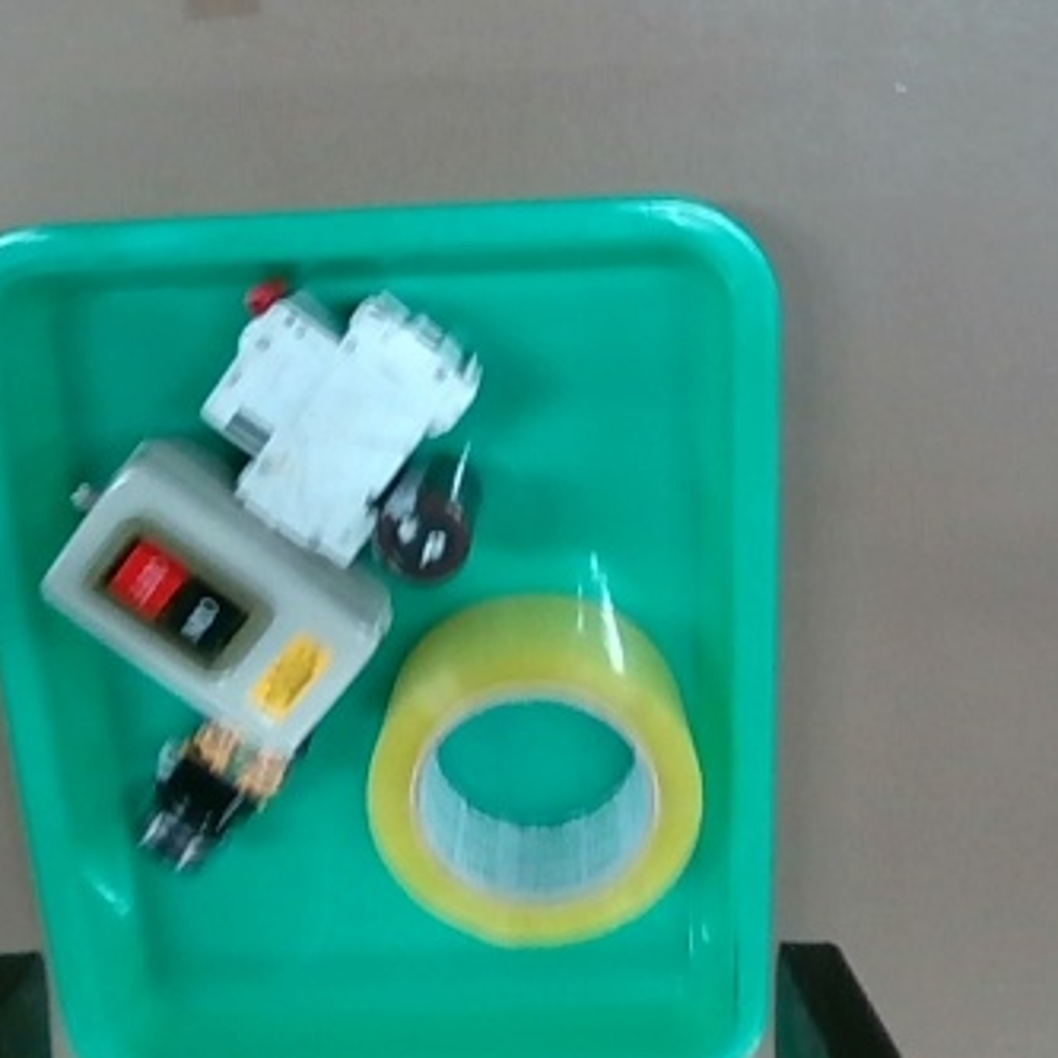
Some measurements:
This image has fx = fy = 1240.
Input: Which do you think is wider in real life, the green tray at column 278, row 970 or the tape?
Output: green tray
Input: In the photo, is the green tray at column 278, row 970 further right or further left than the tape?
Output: left
